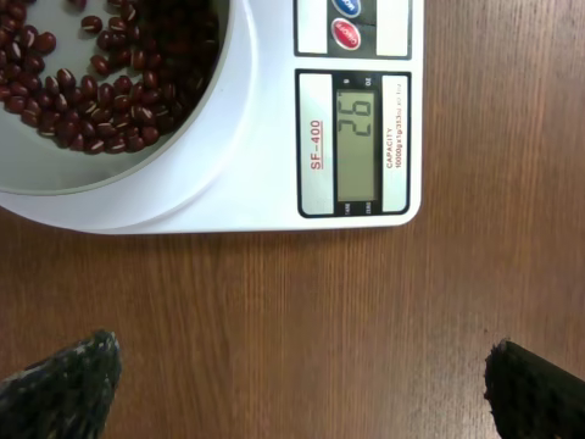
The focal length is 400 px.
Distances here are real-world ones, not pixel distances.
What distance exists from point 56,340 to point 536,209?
0.274m

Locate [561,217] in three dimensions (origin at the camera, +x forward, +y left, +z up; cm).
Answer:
(21.3, -15.0, 0.1)

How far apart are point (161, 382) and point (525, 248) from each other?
21.7cm

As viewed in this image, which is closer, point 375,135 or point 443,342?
point 375,135

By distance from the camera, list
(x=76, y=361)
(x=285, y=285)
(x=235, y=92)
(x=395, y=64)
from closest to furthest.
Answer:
1. (x=76, y=361)
2. (x=235, y=92)
3. (x=395, y=64)
4. (x=285, y=285)

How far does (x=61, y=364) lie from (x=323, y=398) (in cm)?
17.7

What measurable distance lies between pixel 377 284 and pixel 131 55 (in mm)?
160

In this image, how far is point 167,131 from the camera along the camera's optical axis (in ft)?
0.530

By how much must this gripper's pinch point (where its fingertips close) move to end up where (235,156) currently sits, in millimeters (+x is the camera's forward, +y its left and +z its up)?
(87, 29, 63)

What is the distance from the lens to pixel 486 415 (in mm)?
226

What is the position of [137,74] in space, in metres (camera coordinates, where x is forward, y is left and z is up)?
(0.158, 0.061, 0.057)

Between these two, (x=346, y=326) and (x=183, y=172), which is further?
(x=346, y=326)

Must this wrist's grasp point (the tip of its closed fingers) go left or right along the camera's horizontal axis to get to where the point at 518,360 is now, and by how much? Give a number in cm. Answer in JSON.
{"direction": "right", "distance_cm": 4.5}

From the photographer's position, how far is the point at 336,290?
0.217 m

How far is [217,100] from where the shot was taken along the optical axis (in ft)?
0.536

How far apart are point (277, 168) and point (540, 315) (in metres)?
0.172

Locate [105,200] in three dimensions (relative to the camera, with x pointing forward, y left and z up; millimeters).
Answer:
(171, 79, 8)

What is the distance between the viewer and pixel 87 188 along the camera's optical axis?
0.402ft

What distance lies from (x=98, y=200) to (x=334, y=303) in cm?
12.7

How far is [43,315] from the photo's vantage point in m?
0.218

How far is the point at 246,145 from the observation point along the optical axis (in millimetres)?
182

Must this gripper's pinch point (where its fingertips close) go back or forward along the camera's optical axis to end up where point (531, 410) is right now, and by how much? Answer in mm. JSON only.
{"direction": "back", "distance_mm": 17}

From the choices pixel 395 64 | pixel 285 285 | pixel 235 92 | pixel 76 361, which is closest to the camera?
pixel 76 361

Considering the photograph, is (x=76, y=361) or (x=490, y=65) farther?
(x=490, y=65)

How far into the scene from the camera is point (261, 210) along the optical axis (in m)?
0.187

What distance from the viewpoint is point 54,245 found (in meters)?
0.214

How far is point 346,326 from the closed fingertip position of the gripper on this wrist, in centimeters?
12.9
